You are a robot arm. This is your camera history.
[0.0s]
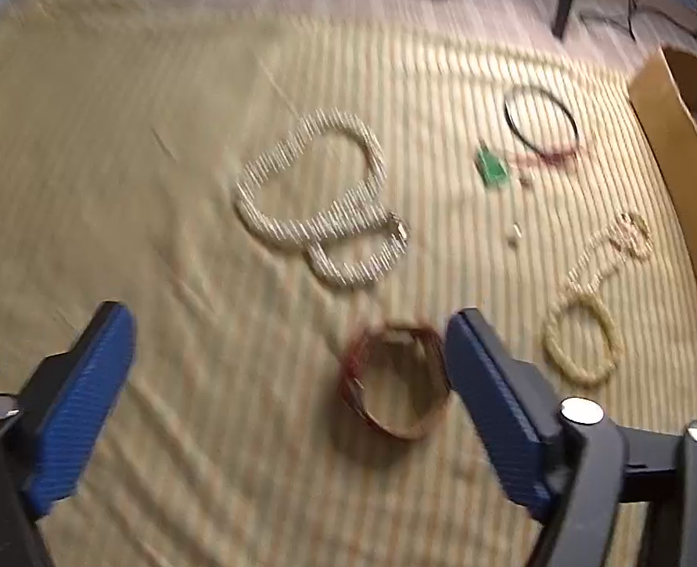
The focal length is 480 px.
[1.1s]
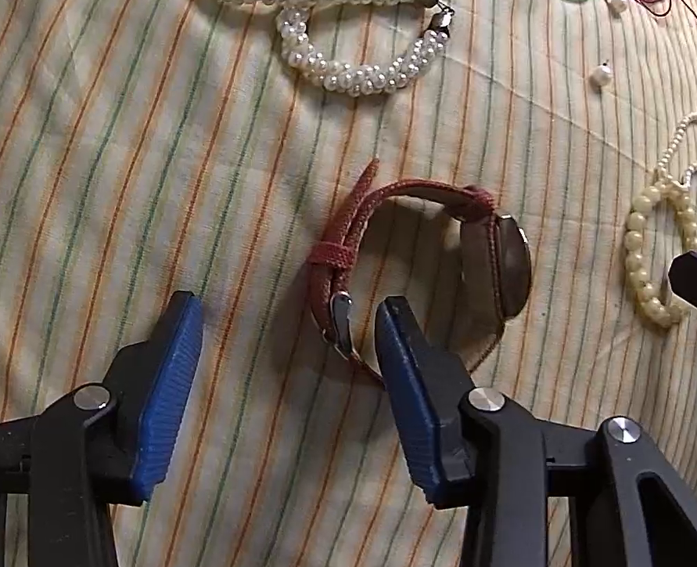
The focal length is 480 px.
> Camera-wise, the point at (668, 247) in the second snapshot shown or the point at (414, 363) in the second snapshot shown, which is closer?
point at (414, 363) in the second snapshot shown
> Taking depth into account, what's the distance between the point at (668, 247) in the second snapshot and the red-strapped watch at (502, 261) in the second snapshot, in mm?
114
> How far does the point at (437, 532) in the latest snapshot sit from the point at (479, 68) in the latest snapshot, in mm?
155
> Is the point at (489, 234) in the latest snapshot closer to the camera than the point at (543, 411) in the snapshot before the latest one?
No.
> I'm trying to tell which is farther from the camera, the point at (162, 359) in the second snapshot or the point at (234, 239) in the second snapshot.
point at (234, 239) in the second snapshot
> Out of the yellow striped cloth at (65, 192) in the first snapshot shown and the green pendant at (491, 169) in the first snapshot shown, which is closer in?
yellow striped cloth
